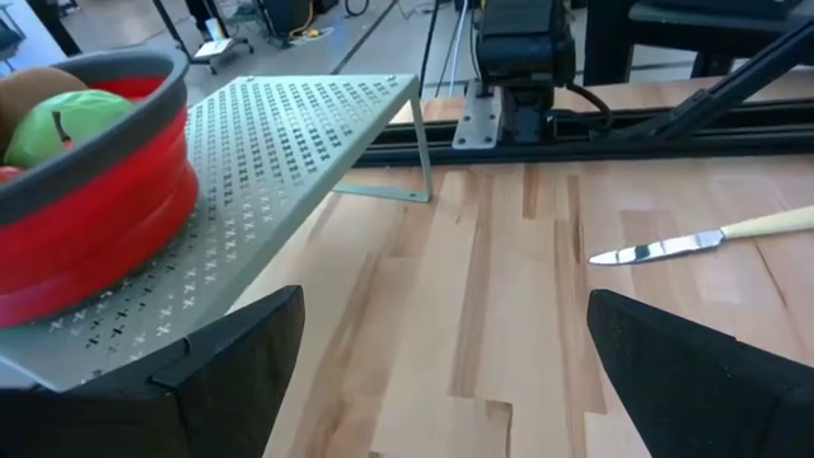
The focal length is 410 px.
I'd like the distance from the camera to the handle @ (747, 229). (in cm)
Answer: 32.8
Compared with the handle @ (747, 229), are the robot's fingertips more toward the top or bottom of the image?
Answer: bottom
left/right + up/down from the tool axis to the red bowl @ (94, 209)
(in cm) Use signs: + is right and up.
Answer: [-14.5, 0.5]
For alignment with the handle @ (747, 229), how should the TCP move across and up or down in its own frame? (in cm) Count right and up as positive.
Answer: [26.0, -5.4]
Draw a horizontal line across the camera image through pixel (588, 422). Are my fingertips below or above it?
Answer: above
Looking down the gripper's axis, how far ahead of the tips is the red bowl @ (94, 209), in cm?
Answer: 7.0
